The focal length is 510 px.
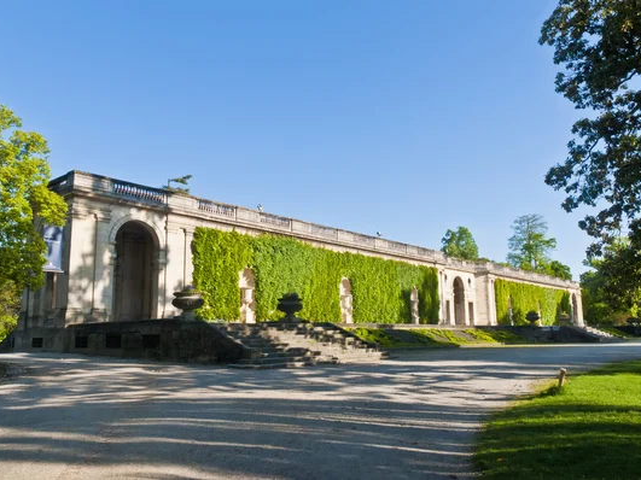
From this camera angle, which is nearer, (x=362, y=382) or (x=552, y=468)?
(x=552, y=468)

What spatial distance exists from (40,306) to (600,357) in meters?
25.3

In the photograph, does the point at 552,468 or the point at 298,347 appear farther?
the point at 298,347

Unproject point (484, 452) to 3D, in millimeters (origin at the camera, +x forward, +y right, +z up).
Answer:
(5542, 1773, -2301)

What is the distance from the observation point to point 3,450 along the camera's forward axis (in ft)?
18.9

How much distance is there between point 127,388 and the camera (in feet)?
35.0

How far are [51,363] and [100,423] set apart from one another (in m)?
11.0

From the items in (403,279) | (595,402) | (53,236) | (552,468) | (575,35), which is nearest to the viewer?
(552,468)

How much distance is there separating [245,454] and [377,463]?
56.1 inches

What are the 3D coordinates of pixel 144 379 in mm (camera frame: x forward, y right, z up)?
(12303, -4242, -3356)

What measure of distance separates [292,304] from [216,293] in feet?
27.9

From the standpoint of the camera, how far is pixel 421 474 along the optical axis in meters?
4.95

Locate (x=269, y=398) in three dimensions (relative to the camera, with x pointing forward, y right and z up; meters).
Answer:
(9.37, -0.93, -2.91)

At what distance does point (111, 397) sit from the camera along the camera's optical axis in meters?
9.52

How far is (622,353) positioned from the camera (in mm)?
22594

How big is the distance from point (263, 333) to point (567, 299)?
63.5 m

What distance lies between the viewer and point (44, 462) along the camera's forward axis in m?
5.27

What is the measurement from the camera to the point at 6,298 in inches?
1114

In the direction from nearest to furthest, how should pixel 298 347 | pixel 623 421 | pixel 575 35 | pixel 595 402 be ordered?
pixel 623 421 → pixel 595 402 → pixel 575 35 → pixel 298 347

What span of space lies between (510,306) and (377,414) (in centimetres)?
5434

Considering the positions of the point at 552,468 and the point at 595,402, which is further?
the point at 595,402

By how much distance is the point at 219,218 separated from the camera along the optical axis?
29.7m

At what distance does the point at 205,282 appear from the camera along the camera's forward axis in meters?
28.6
